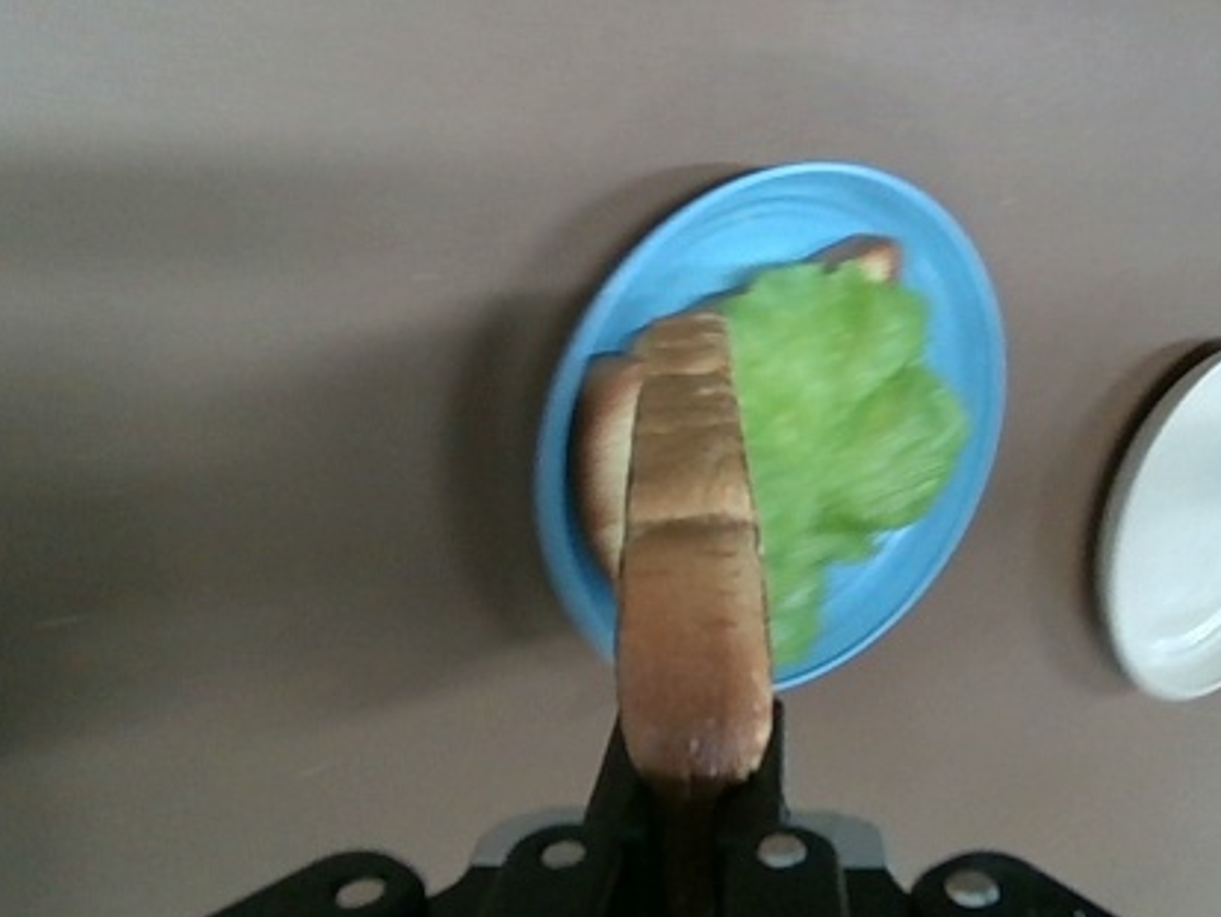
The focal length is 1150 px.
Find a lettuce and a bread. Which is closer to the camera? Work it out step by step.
Lettuce: pixel (856, 434), depth ≈ 41.5 cm
Bread: pixel (691, 597), depth ≈ 14.1 cm
Comparison: 14.1 < 41.5
Closer to the camera: bread
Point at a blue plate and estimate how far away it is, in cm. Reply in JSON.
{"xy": [756, 222], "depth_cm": 40.9}
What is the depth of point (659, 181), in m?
0.387
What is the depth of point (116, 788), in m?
0.327
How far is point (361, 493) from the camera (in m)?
0.351
